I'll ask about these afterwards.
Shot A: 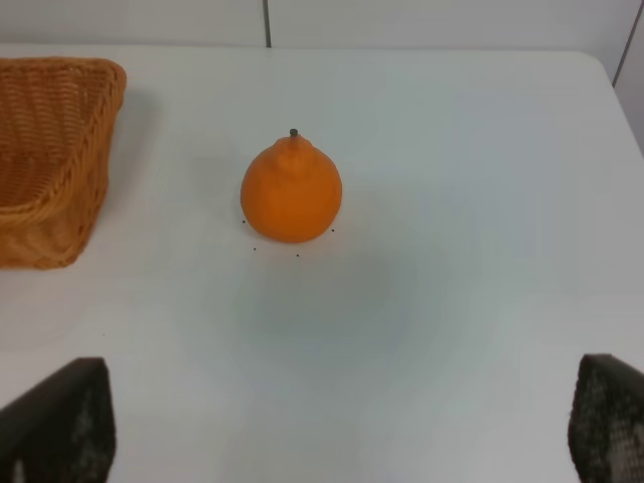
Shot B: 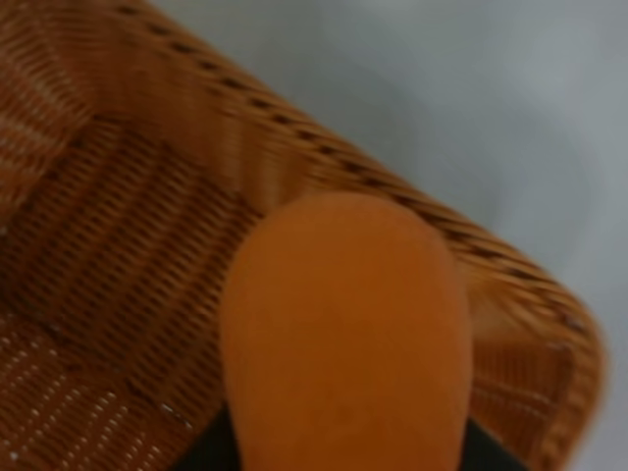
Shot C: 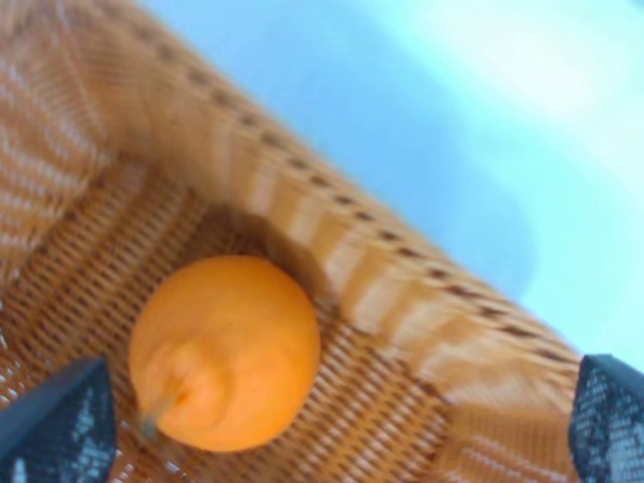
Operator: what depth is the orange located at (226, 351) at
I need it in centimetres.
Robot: 23.7
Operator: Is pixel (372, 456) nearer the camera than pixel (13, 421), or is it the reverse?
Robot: pixel (13, 421)
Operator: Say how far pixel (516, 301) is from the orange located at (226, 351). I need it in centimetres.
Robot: 16.0
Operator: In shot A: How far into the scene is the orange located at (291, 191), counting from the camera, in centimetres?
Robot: 45.5
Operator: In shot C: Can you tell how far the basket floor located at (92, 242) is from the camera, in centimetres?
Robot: 30.0
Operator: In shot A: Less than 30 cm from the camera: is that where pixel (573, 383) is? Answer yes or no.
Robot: No
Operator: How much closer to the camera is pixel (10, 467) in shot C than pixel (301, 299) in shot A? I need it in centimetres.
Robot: 37.4
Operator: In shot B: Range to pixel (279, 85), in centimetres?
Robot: 31.7
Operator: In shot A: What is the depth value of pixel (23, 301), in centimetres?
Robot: 46.7
